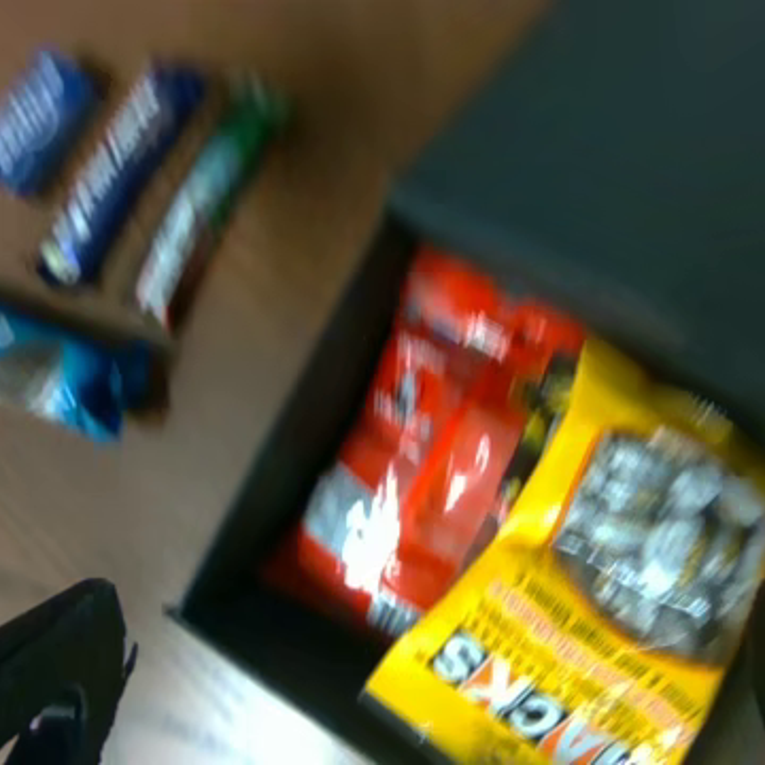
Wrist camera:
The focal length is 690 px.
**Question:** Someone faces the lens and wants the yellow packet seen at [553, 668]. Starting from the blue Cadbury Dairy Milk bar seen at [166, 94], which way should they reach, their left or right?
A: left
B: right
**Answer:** A: left

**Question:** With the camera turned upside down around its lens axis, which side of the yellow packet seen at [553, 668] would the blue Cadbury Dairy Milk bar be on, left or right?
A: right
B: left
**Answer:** A: right

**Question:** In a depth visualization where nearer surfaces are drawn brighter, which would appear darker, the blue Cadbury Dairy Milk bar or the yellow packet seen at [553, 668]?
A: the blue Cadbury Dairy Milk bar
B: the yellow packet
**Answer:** A: the blue Cadbury Dairy Milk bar

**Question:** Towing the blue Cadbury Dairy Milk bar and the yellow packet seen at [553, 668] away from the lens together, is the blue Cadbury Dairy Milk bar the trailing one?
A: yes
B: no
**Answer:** B: no

